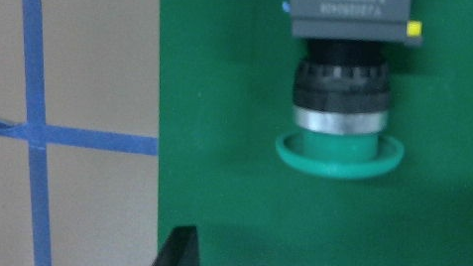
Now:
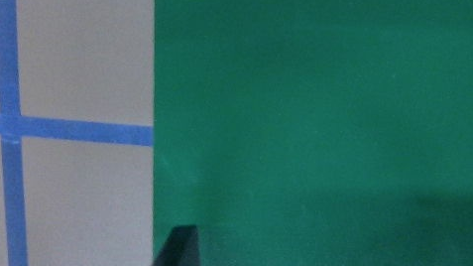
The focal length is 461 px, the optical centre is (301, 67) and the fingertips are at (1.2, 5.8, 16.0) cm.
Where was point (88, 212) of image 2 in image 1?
[105, 214]
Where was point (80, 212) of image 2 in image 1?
[98, 214]
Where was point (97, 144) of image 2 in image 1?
[114, 152]
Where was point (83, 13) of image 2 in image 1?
[101, 32]
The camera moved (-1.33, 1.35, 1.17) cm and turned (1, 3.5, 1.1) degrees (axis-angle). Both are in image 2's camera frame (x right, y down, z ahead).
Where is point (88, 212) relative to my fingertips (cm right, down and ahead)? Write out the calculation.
Match in image 1: (105, 214)
Lens distortion: small
Corrected for the turn = (105, 214) rotated by (-1, -3.5, -1.1) degrees = (73, 231)
Disparity in y = 231 - 212 = 19 px
Pixels from centre = 231 - 67 = 164 px
Depth = (focal length · move down - pixels from centre · move ahead) / disparity = (461 · 1.35 - 164 · 1.17) / 19 = (622.35 - 191.88) / 19 = 430.47 / 19 = 22.7 cm
Right of the camera = (x - centre x) · depth / focal length = (88 - 301) · 22.7 / 461 = -10.5 cm
Down from the camera = (y - centre y) · depth / focal length = (212 - 67) · 22.7 / 461 = 7.1 cm
From the fingertips = (right, down, depth) - fingertips = (-10.5, 7.1, 22.7) - (1.2, 5.8, 16.0) = (-11.7, 1.3, 6.7) cm
Between the fingers? no
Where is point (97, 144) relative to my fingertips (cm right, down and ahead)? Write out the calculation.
Match in image 1: (114, 152)
Lens distortion: small
Corrected for the turn = (114, 152) rotated by (-1, -3.5, -1.1) degrees = (81, 167)
Disparity in y = 167 - 144 = 23 px
Pixels from centre = 167 - 67 = 100 px
Depth = (focal length · move down - pixels from centre · move ahead) / disparity = (461 · 1.35 - 100 · 1.17) / 23 = (622.35 - 117) / 23 = 505.35 / 23 = 22.0 cm
Right of the camera = (x - centre x) · depth / focal length = (97 - 301) · 22.0 / 461 = -9.7 cm
Down from the camera = (y - centre y) · depth / focal length = (144 - 67) · 22.0 / 461 = 3.7 cm
From the fingertips = (right, down, depth) - fingertips = (-9.7, 3.7, 22.0) - (1.2, 5.8, 16.0) = (-10.9, -2.1, 6.0) cm
Between the fingers? no
